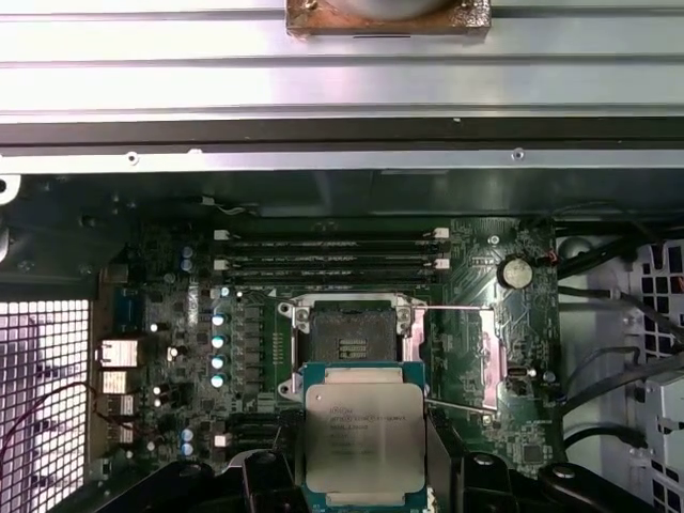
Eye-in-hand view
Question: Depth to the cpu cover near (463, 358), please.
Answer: Its depth is about 29.1 cm.

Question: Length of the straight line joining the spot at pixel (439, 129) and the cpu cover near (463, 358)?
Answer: Straight line: 18.8 cm.

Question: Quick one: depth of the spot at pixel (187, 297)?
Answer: Approximately 29.7 cm.

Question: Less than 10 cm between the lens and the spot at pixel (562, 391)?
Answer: no

